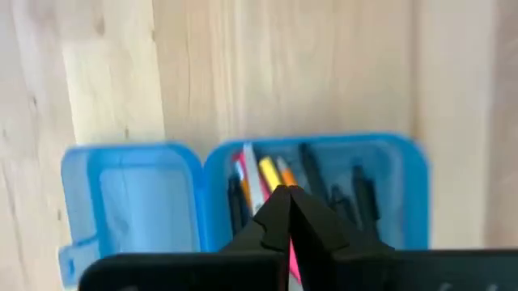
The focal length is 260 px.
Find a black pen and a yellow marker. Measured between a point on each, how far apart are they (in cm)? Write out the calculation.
Black pen: pixel (310, 165), depth ≈ 17.6 cm
Yellow marker: pixel (267, 166), depth ≈ 17.2 cm
Offset in the image plane ≈ 2.9 cm
Depth offset = 17.6 - 17.2 = 0.4 cm
Straight-line distance = √(offset in the image plane² + depth offset²) = √(2.9² + 0.4²) = 2.9 cm
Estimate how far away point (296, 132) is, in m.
0.18
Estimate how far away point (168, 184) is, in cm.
20.9
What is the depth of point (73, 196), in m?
0.23
